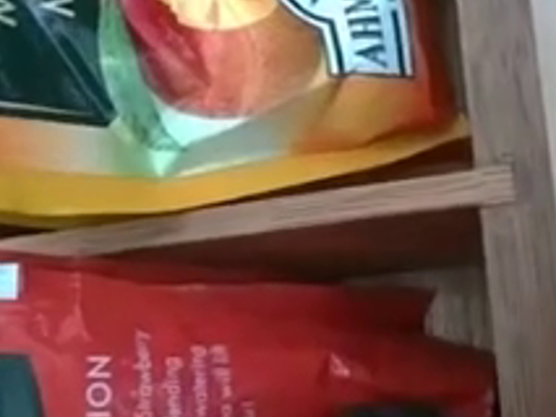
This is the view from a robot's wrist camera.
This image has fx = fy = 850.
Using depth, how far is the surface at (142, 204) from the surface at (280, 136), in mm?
It's about 18 millimeters.

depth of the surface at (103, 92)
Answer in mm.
98 millimeters, roughly.

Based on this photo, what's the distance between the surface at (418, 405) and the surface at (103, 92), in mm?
They're about 52 millimeters apart.

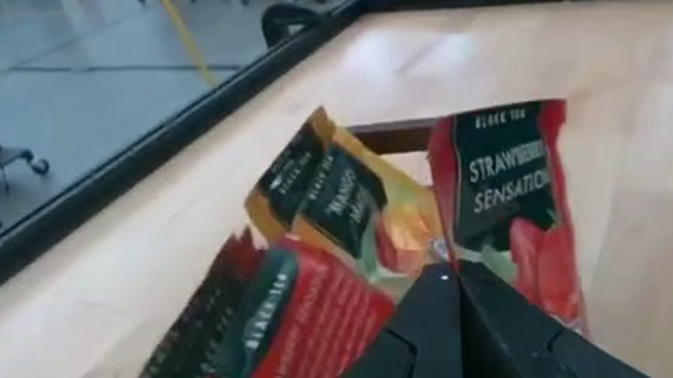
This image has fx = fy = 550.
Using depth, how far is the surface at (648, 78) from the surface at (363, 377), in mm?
It's about 332 millimeters.

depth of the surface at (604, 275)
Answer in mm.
204 millimeters, roughly.

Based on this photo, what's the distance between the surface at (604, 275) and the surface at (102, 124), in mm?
They're about 3147 millimeters apart.

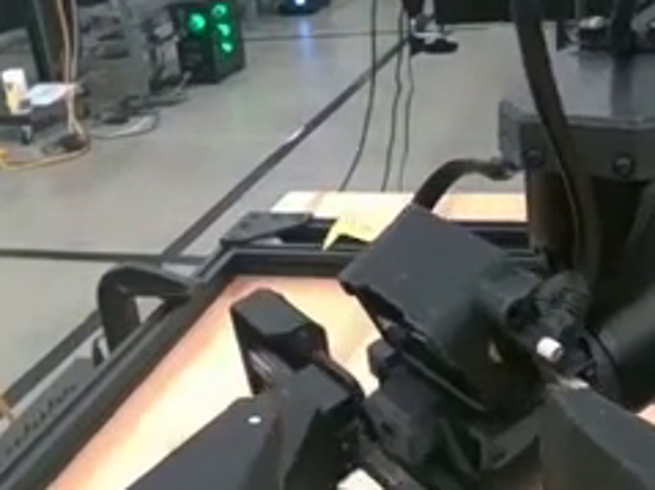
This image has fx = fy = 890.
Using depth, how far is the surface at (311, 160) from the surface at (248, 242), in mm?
It's about 2899 millimeters.

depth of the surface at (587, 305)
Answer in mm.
272 millimeters, roughly.

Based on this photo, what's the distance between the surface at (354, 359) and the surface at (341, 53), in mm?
They're about 4697 millimeters apart.

